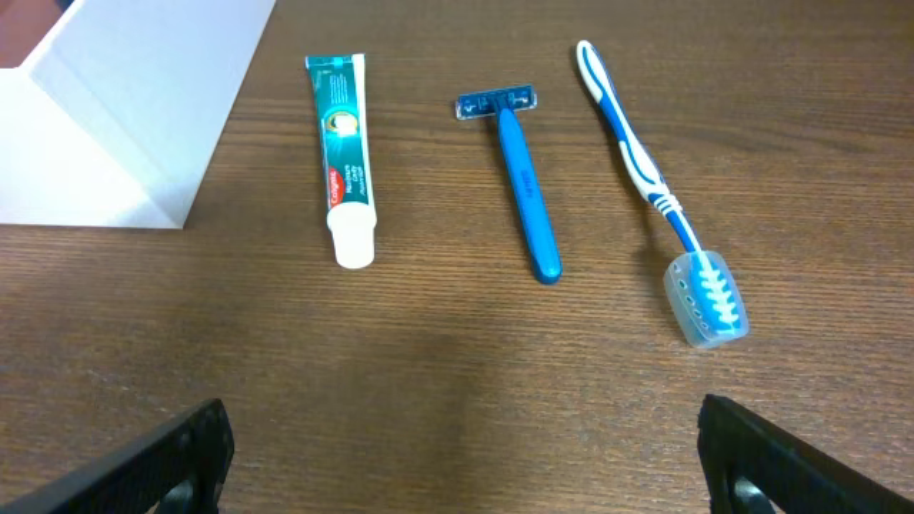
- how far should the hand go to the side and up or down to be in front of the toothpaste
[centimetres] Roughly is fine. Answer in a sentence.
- Depth aside, aligning with the toothpaste needs a move of 5 centimetres to the left and 2 centimetres up.
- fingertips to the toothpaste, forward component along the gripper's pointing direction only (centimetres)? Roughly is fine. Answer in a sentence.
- Along the tool axis, the toothpaste sits beyond the tool tip by 15 centimetres.
